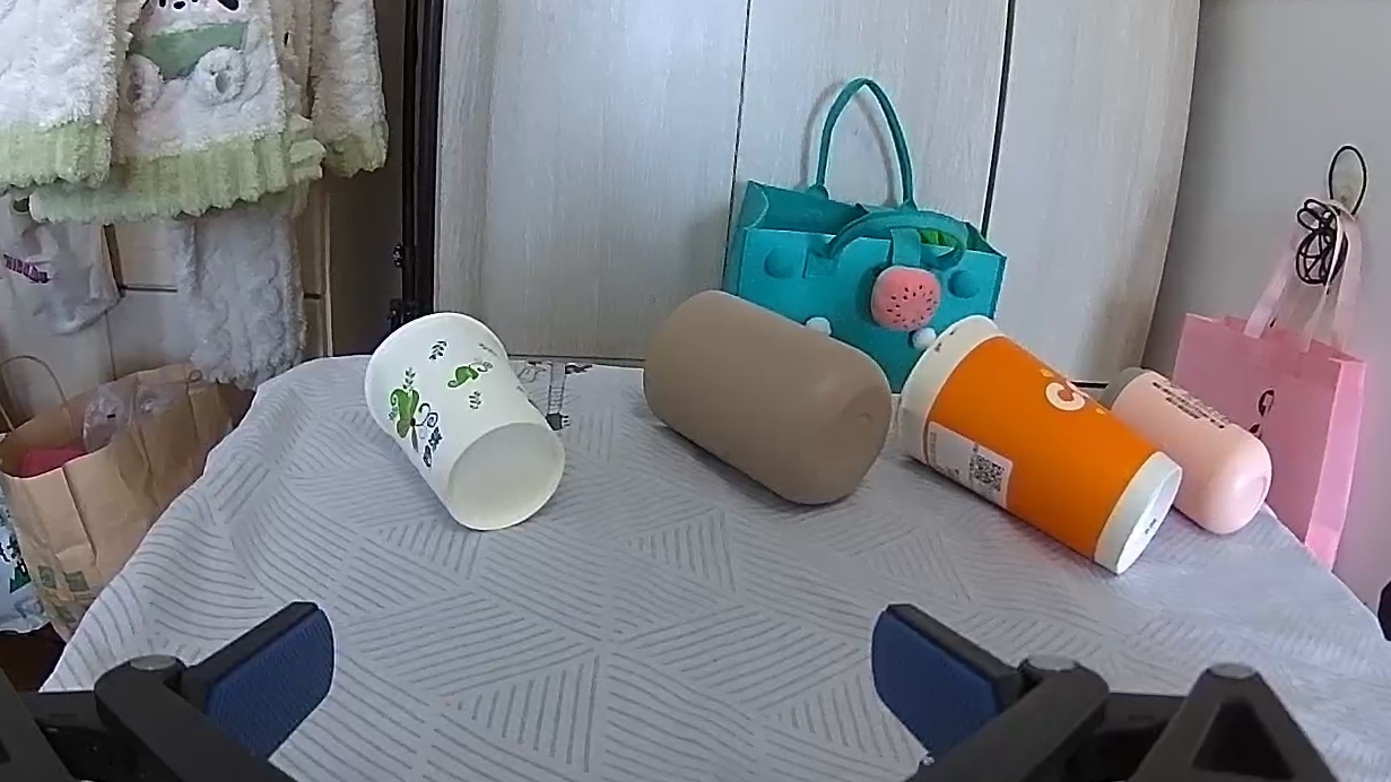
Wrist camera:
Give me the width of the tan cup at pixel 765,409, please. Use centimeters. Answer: roughly 7.8 cm
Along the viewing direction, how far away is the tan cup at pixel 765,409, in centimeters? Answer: roughly 36.6 cm
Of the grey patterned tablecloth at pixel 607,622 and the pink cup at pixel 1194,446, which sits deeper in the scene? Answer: the pink cup
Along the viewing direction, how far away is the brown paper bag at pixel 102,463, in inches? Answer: roughly 33.5 in
